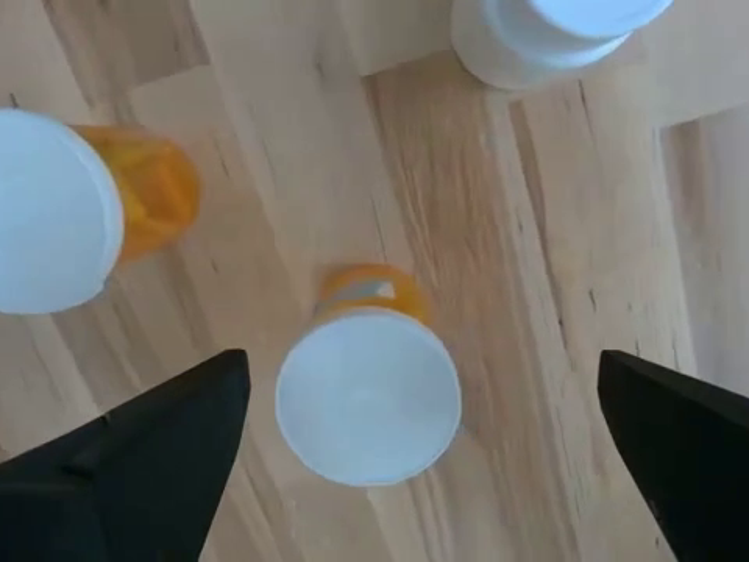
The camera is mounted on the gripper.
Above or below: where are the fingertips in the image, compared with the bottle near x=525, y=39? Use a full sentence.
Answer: In the image, the fingertips are below the bottle near x=525, y=39.
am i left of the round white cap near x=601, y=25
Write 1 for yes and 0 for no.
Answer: 1
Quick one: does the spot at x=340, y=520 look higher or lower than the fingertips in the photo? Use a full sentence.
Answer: The spot at x=340, y=520 is lower in the photo.
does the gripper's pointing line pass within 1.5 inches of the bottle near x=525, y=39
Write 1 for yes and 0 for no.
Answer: 0
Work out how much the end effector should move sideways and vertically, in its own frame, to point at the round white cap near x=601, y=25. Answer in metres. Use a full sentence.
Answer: The alignment correction needed for the round white cap near x=601, y=25 in the gripper frame is 0.030 metres right and 0.068 metres up.
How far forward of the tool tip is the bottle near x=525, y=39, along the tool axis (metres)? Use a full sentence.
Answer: Along the gripper's pointing direction, the bottle near x=525, y=39 lies ahead of the fingertips by 0.022 metres.
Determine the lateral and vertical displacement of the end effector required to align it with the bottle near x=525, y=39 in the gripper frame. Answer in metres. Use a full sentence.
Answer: Aligning the claw with the bottle near x=525, y=39 in gripper coordinates takes 0.020 metres right and 0.066 metres up.
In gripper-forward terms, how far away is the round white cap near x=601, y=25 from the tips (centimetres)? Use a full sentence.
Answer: Projected onto the approach axis, the distance from the fingertips to the round white cap near x=601, y=25 comes to 0.8 centimetres.
